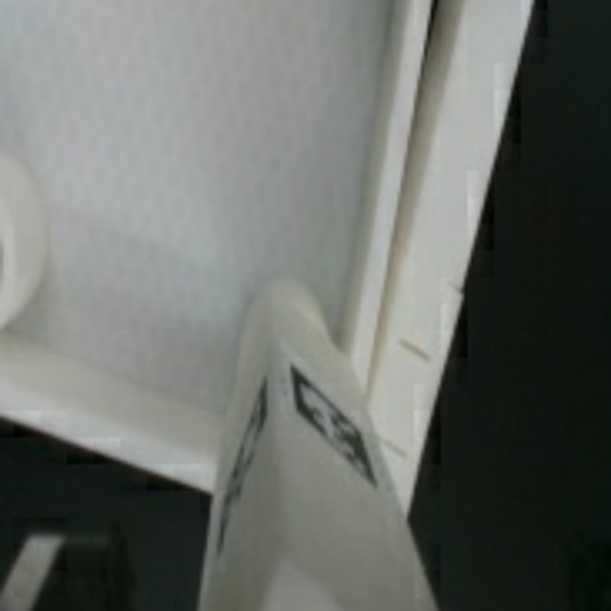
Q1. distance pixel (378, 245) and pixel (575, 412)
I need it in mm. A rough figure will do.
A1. 101 mm

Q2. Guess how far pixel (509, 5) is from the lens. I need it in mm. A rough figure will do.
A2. 159 mm

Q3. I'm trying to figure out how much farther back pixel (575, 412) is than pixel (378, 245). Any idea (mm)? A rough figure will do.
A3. 42 mm

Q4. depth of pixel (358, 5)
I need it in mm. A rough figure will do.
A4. 182 mm

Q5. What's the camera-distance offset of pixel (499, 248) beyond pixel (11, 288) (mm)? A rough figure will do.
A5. 36 mm

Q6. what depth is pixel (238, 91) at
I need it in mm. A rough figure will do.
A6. 183 mm

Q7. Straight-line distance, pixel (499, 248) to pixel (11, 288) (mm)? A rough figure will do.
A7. 167 mm

